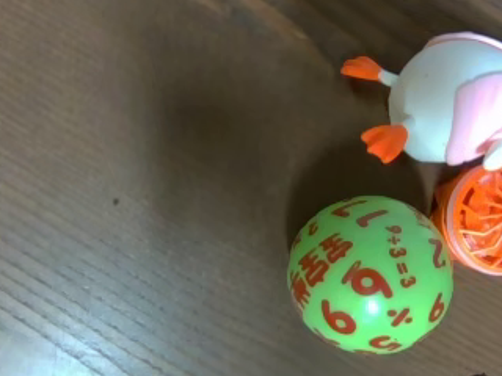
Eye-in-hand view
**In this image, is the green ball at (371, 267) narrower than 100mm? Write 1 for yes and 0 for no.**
1

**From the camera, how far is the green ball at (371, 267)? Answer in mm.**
Roughly 186mm.

